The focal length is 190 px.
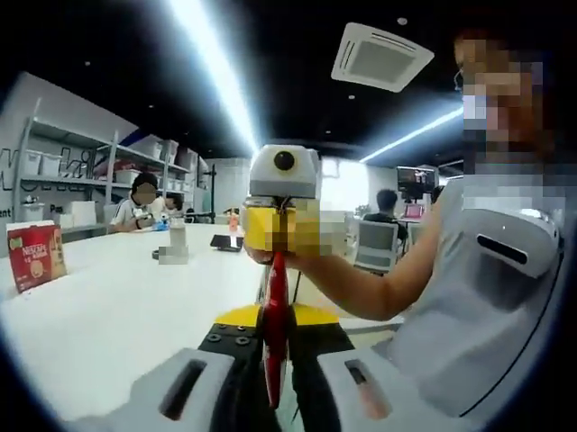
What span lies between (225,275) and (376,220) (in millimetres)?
1630

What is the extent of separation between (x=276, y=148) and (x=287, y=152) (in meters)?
0.014

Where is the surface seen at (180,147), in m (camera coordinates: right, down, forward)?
(-2.490, -1.741, 3.970)

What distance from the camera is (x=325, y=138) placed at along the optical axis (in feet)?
14.196

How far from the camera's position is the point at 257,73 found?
78.69 inches

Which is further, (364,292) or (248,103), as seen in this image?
(248,103)

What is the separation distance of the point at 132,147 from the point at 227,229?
3074 mm

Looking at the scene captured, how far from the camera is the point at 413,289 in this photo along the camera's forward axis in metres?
0.273

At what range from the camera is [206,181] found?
226.1cm

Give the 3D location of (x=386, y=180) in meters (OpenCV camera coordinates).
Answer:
(3.224, -1.156, 5.162)

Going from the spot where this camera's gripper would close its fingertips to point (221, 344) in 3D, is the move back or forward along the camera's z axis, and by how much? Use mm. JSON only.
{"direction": "back", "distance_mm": 62}

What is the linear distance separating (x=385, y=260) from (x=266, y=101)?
116.57 inches

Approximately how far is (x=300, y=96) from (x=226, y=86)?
1.189 m

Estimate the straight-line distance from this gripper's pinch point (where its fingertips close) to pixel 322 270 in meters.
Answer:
0.190

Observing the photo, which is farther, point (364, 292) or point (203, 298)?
point (203, 298)

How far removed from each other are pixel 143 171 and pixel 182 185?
3.894 ft

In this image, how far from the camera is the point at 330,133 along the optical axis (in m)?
4.013

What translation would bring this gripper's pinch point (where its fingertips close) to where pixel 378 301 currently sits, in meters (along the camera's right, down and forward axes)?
(0.182, 0.107, 0.172)

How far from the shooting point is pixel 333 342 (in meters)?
0.064

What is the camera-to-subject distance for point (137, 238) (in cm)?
95.7

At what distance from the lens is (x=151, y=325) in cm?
25.6

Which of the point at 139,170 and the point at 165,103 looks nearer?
the point at 165,103

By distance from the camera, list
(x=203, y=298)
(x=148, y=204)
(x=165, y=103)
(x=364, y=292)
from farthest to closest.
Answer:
(x=165, y=103)
(x=148, y=204)
(x=203, y=298)
(x=364, y=292)

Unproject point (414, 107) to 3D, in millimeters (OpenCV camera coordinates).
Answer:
(2128, -1776, 2105)

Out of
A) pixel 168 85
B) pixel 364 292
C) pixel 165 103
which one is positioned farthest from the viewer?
pixel 165 103

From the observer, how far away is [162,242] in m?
0.958

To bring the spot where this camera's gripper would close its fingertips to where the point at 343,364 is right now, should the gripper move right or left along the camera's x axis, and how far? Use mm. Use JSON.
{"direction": "right", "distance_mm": 24}
